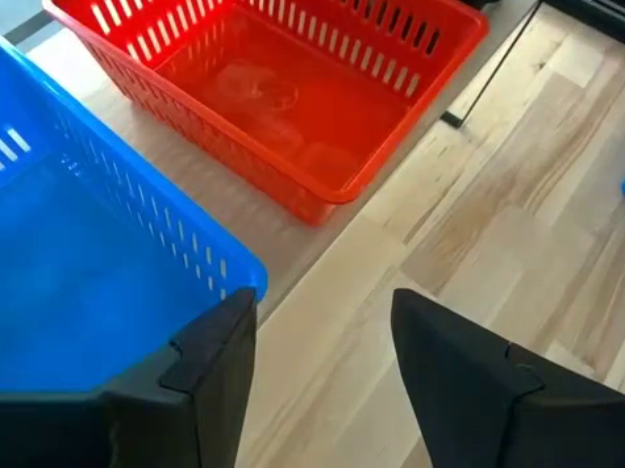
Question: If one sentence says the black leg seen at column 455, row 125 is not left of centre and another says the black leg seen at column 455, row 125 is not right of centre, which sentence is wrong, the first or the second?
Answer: the second

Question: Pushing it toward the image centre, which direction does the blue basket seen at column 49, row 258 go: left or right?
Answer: right

